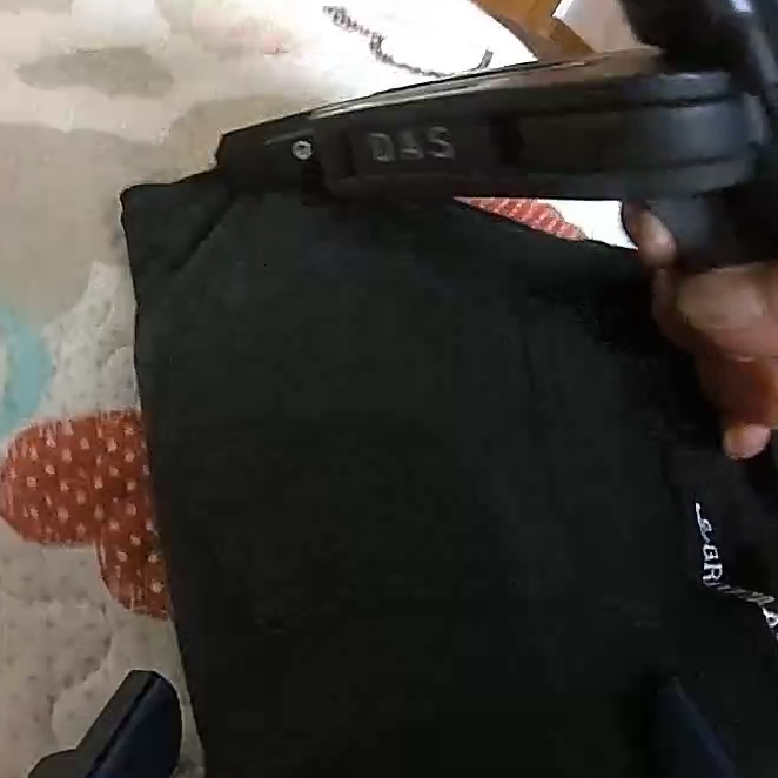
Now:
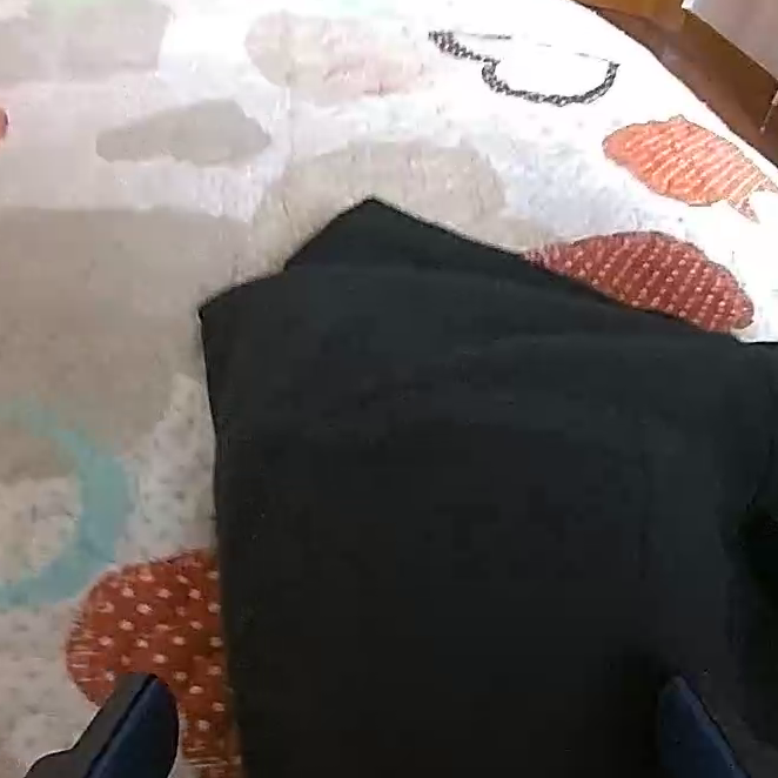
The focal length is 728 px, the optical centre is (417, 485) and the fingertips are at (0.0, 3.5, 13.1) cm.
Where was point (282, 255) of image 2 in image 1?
[191, 175]
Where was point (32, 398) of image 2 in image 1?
out of view
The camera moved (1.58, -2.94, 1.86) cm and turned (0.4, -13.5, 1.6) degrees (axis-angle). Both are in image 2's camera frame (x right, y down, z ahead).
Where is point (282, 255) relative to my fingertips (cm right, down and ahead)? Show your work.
Match in image 1: (191, 175)
Lens distortion: too large to triangulate
Estimated depth: about 21.4 cm
Right of the camera: about -4.2 cm
Down from the camera: about -7.1 cm
Offset = (right, down, depth) - fingertips = (-4.2, -7.1, 21.4) - (0.0, 3.5, 13.1) = (-4.2, -10.6, 8.3) cm
Would closing now pinch that exact spot? no
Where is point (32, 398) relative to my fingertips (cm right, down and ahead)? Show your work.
Match in image 1: out of view, so can't triangulate
Estimated depth: about 16.6 cm
Right of the camera: about -9.8 cm
Down from the camera: about -2.2 cm
Offset = (right, down, depth) - fingertips = (-9.8, -2.2, 16.6) - (0.0, 3.5, 13.1) = (-9.8, -5.7, 3.5) cm
Would closing now pinch that exact spot? no
